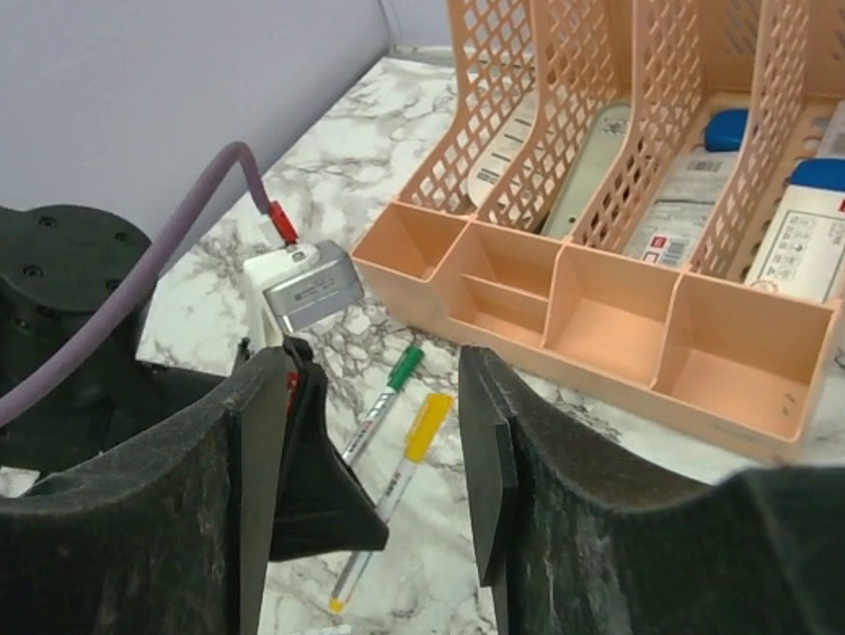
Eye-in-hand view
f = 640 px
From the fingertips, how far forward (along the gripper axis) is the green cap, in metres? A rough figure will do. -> Looks like 0.21 meters.
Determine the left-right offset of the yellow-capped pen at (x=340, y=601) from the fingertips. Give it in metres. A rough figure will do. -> 0.04 meters left or so.
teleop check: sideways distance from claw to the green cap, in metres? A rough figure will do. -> 0.02 meters right, more or less.
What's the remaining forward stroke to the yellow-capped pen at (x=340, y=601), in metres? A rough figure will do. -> 0.03 meters ahead.
